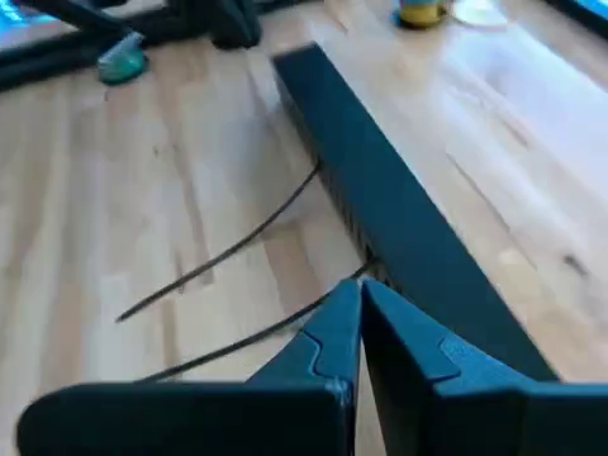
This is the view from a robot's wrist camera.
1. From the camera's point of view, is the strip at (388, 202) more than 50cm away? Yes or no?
No
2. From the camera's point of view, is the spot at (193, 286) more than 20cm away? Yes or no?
Yes
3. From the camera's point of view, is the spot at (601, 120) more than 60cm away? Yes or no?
No
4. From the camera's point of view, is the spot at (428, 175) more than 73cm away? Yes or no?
No
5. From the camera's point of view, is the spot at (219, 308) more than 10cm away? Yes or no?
Yes
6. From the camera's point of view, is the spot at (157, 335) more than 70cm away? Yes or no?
No
